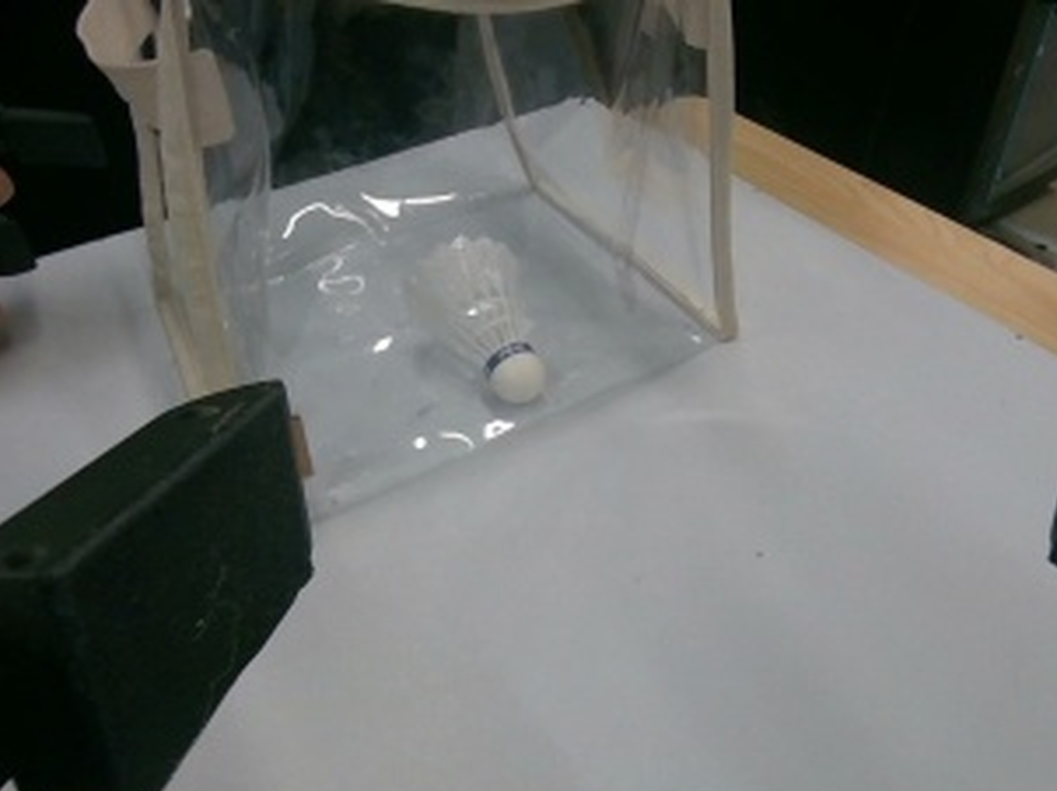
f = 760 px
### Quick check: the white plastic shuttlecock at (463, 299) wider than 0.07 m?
no

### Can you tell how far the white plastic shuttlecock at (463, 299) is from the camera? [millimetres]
363 mm

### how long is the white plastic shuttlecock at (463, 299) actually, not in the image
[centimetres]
7 cm

